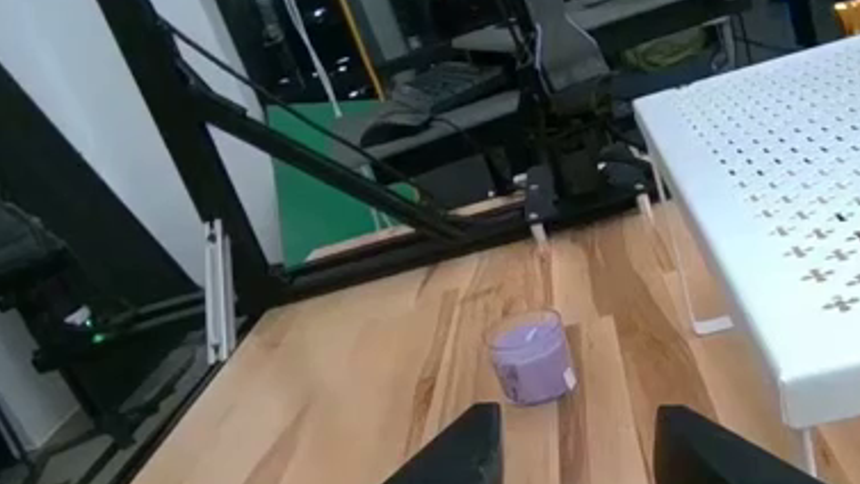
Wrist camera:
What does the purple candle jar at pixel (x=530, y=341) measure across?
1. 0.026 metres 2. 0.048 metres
2
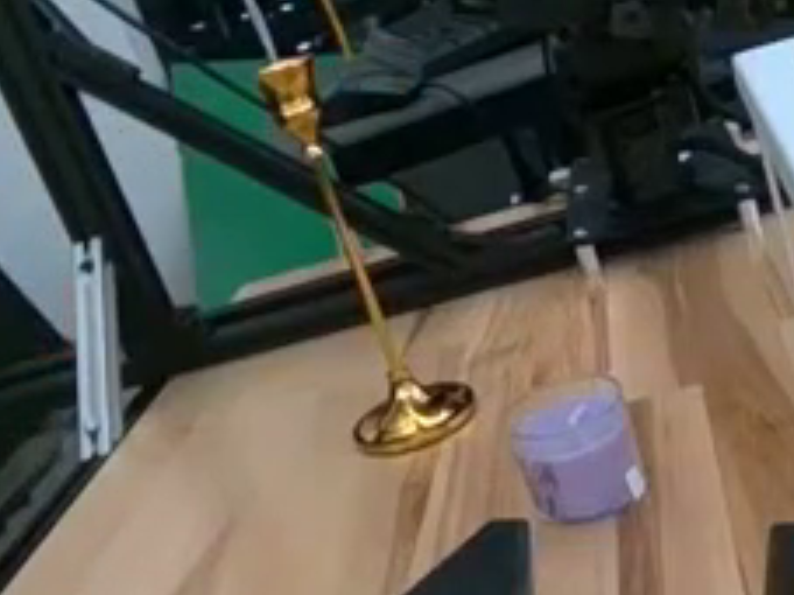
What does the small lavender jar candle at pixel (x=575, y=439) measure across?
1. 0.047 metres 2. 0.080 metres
1
